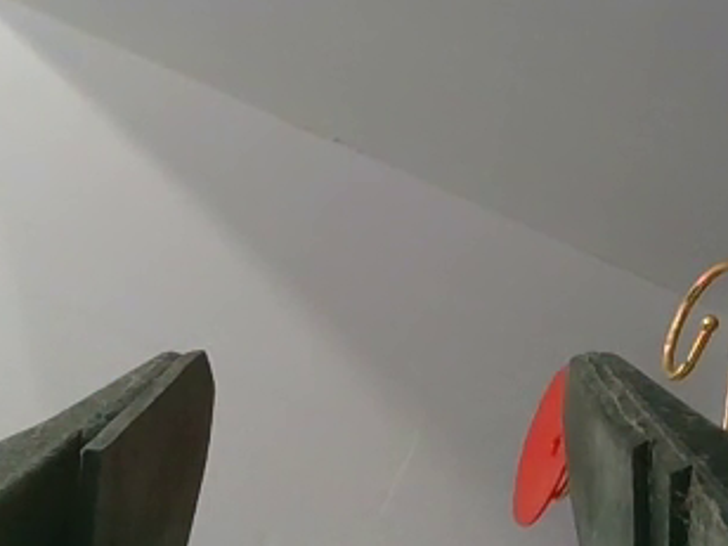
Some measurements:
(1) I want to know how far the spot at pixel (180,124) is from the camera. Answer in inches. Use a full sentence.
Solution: The range from the camera to the spot at pixel (180,124) is 38.9 inches.
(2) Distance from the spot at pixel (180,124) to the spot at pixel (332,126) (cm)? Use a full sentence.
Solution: The direct distance between the spot at pixel (332,126) and the spot at pixel (180,124) works out to 15.8 centimetres.
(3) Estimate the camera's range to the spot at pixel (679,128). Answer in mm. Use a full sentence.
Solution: The estimated depth of the spot at pixel (679,128) from the camera is 837 millimetres.
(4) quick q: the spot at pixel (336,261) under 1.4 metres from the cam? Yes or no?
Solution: yes
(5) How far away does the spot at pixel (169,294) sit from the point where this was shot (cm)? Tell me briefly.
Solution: The depth of the spot at pixel (169,294) is 90.3 centimetres.
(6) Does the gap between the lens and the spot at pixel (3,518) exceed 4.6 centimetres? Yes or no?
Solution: yes
